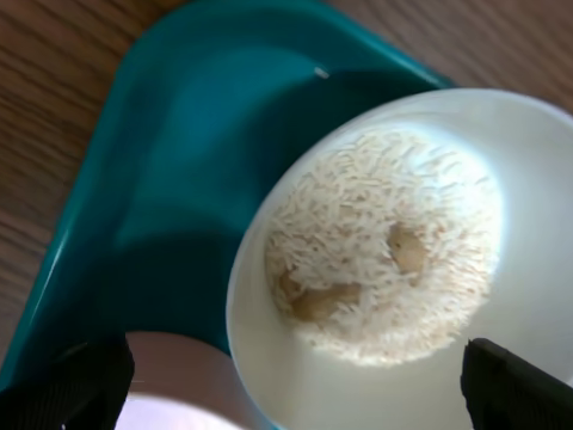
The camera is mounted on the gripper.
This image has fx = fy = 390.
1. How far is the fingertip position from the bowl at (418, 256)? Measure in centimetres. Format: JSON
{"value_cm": 7.0}
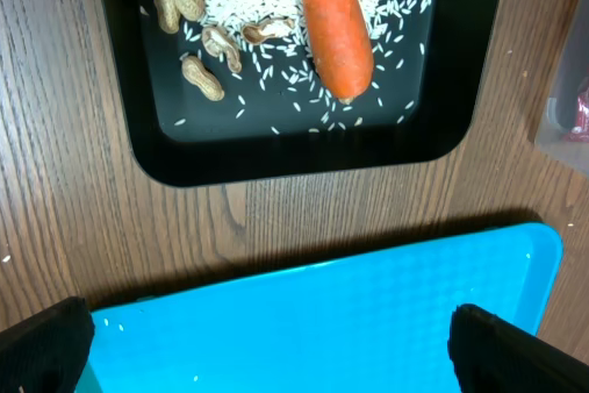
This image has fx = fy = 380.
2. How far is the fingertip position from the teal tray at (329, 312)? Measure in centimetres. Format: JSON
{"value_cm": 23.7}
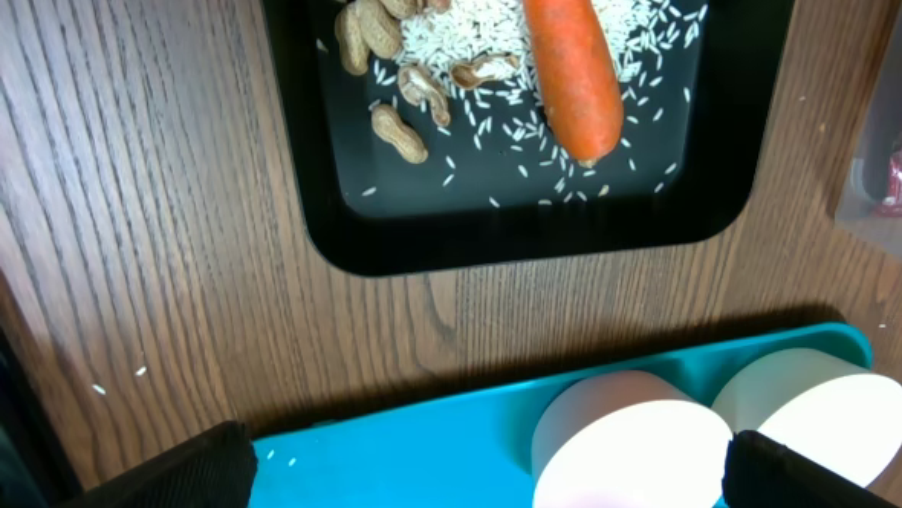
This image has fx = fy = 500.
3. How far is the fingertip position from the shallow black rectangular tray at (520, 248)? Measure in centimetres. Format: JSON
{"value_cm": 13.0}
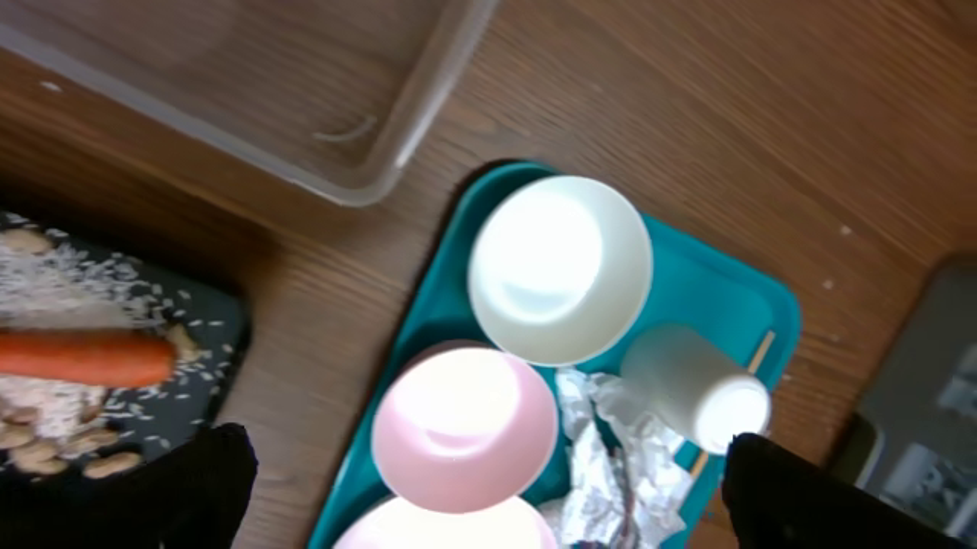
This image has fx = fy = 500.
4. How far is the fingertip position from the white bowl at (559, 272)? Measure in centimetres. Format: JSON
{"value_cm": 25.8}
